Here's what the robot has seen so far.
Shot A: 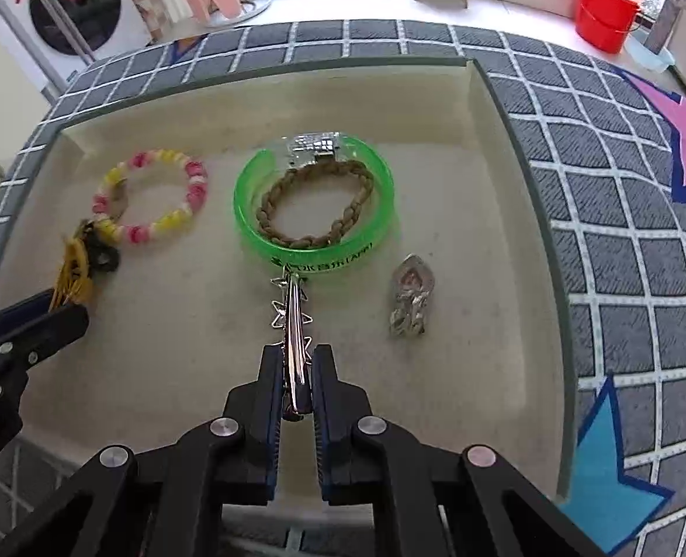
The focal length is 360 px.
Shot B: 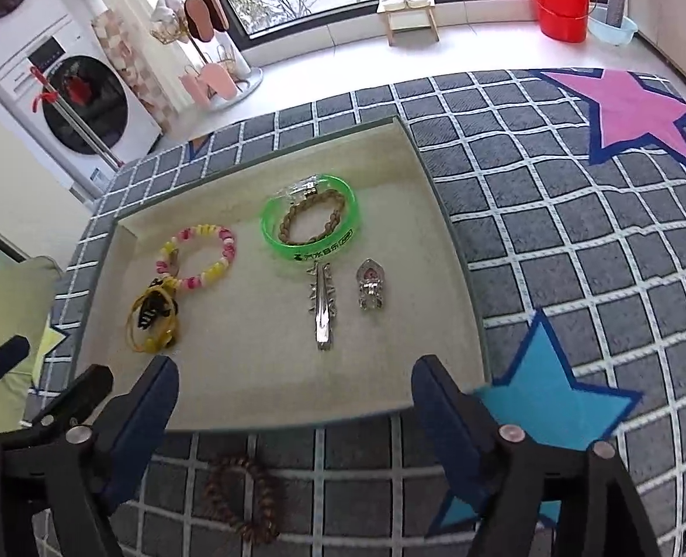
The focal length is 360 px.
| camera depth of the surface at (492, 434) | 7.7cm |
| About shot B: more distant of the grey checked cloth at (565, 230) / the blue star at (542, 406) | the grey checked cloth |
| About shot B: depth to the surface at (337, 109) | 34.0cm |
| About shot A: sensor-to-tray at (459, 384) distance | 13.4cm |
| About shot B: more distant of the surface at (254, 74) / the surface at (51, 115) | the surface at (254, 74) |
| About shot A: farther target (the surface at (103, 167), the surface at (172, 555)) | the surface at (103, 167) |
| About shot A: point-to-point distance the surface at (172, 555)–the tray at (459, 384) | 11.9cm |
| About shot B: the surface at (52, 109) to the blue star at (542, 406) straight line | 165.3cm |
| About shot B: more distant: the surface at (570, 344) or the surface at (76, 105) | the surface at (76, 105) |
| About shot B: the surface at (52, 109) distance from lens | 96.0cm |
